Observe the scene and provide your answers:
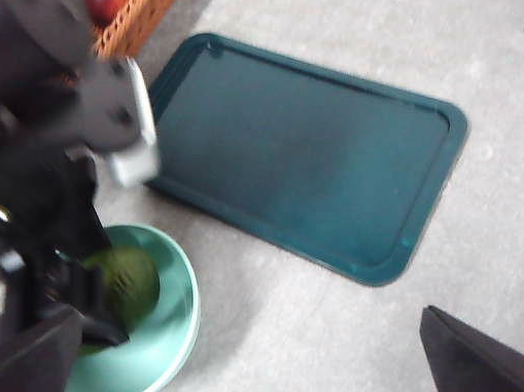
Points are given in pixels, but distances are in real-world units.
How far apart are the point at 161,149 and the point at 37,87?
0.673 ft

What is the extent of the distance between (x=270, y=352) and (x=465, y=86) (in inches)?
10.27

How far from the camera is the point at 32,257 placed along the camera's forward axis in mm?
233

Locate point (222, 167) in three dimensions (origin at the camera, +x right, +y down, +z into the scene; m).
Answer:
(-0.033, -0.024, 0.386)

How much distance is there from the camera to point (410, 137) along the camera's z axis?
14.49 inches

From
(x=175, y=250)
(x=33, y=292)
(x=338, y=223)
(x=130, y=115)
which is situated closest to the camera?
(x=130, y=115)

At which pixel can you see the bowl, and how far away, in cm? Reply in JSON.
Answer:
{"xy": [170, 347], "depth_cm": 32.7}

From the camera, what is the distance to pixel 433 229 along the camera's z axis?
0.336 m

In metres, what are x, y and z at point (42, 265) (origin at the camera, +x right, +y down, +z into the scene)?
(-0.112, 0.036, 0.235)

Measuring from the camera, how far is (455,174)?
1.155 feet

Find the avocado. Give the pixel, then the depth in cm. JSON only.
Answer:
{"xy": [125, 280], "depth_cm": 28.2}

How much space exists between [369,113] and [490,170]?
100mm

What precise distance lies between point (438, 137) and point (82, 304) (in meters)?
0.280

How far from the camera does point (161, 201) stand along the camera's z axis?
384 mm

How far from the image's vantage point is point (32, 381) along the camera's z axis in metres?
0.098

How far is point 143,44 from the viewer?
468 mm

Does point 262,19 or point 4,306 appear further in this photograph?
point 262,19

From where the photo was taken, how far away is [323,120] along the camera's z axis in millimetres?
389

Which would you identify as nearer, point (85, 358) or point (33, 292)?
point (33, 292)
